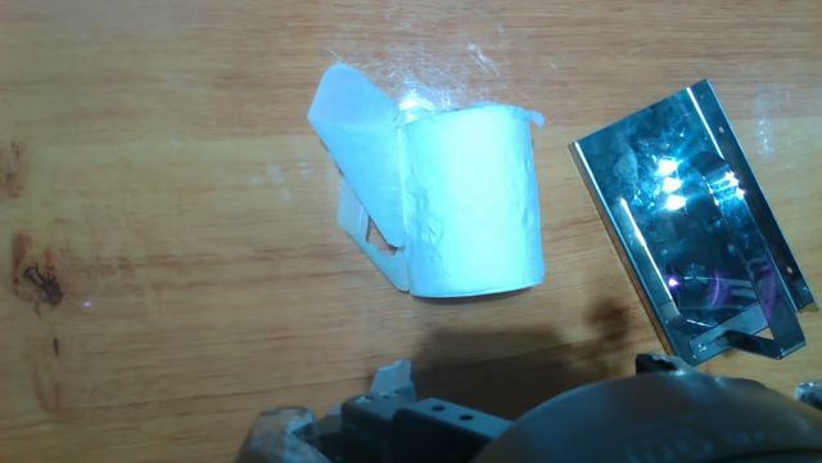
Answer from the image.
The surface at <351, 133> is 59 mm above the tabletop.
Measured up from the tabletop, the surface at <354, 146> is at 58 mm.
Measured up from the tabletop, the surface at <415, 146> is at 73 mm.
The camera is 426 mm above the tabletop.
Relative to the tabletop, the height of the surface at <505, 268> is 88 mm.
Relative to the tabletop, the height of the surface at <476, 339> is 0 mm.
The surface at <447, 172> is 83 mm above the tabletop.
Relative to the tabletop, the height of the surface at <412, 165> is 70 mm.
